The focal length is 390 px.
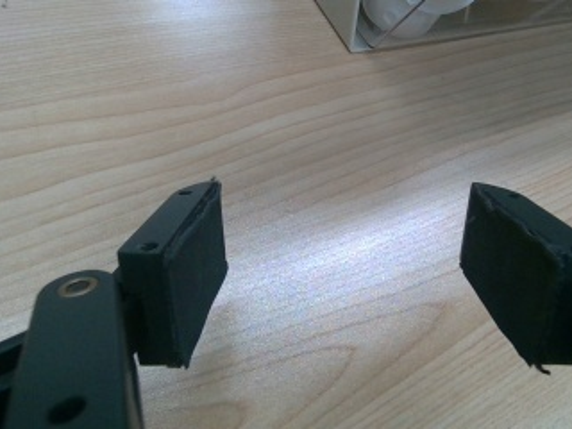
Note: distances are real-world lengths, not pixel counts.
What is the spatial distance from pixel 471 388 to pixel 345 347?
4.4 centimetres

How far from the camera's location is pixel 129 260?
0.244ft

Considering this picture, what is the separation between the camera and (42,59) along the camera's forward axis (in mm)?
179

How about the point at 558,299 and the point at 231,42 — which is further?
the point at 231,42

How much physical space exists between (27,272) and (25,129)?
0.204ft

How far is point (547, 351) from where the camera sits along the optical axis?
0.072 metres

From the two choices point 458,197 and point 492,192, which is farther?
point 458,197

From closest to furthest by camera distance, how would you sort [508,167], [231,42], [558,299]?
[558,299], [508,167], [231,42]

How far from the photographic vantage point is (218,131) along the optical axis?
16.9 centimetres

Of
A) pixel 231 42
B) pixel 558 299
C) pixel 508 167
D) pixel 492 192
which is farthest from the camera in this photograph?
pixel 231 42

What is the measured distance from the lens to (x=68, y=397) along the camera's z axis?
0.052 metres

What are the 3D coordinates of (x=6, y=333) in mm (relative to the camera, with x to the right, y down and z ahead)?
(-83, 35, 122)

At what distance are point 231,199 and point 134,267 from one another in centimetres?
8.0

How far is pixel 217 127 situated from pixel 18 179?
0.075m

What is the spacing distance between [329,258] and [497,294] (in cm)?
6.7

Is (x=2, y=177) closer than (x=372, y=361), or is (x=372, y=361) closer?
(x=372, y=361)

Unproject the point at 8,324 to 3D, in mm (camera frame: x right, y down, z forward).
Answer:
(-83, 33, 123)

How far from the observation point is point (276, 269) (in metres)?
0.140

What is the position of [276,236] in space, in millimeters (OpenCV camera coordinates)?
(-3, 8, 146)

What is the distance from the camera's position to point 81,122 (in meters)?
0.164

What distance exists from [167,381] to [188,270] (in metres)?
0.053

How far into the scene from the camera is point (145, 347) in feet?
0.261

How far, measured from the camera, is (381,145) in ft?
0.574
